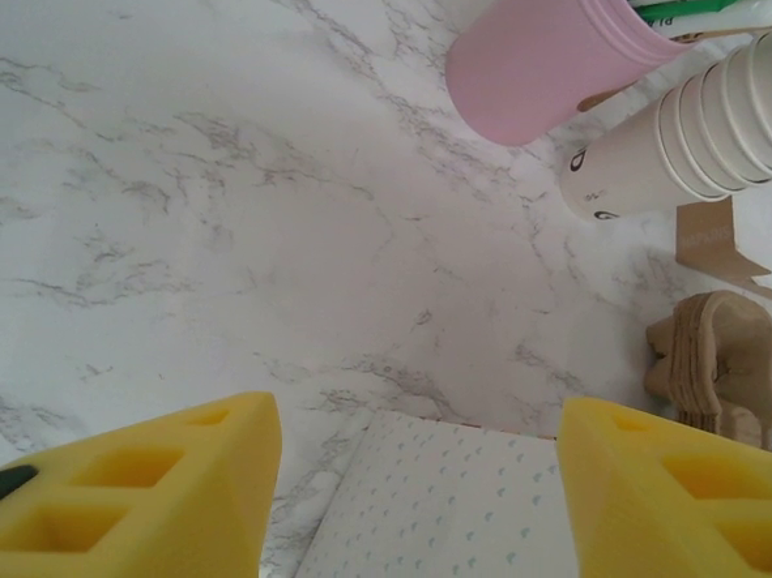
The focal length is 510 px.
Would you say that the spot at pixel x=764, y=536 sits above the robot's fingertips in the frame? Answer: No.
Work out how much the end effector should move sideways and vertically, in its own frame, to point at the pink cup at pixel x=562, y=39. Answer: Right by 8.3 centimetres / up by 4.1 centimetres.
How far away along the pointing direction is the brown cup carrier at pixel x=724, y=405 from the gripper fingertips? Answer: Approximately 21.7 centimetres.
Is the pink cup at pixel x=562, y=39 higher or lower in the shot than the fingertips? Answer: Higher.
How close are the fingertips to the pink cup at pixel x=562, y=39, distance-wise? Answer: Approximately 28.4 centimetres.
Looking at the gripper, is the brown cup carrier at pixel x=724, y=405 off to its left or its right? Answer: Right.
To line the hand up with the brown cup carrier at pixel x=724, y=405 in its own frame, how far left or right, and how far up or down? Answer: Right by 22.9 centimetres / down by 20.8 centimetres.
